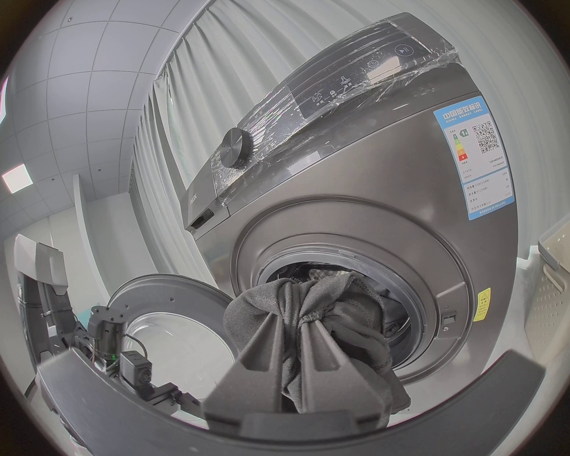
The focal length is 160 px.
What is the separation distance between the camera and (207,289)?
12.90 inches

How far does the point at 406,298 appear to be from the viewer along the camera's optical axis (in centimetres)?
15.8

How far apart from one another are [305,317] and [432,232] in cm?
15.5

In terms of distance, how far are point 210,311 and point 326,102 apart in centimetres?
42.0

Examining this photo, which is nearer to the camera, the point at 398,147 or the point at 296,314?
the point at 296,314

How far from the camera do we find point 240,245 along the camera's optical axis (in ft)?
0.992

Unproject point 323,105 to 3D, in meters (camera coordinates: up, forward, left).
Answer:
(0.125, 0.133, -0.039)

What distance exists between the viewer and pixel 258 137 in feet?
0.626

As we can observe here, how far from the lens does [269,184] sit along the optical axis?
208mm

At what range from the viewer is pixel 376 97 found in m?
0.108

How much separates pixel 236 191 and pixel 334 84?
0.196 meters

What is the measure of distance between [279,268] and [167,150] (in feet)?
5.461

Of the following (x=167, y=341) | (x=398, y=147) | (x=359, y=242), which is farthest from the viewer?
(x=167, y=341)

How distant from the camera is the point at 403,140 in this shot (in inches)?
4.47

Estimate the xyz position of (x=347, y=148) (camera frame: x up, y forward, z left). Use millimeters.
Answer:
(81, 144, -63)

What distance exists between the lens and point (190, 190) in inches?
13.21

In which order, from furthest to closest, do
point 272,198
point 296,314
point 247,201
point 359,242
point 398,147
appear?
point 247,201 > point 272,198 > point 359,242 > point 398,147 > point 296,314

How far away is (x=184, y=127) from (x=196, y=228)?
1.281m

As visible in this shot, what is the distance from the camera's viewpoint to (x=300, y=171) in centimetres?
18.0

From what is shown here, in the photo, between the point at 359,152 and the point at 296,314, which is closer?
the point at 296,314

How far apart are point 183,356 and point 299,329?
16.60 inches

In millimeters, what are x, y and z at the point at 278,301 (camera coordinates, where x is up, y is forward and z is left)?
(-37, 77, 3)

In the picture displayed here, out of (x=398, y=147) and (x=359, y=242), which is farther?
(x=359, y=242)
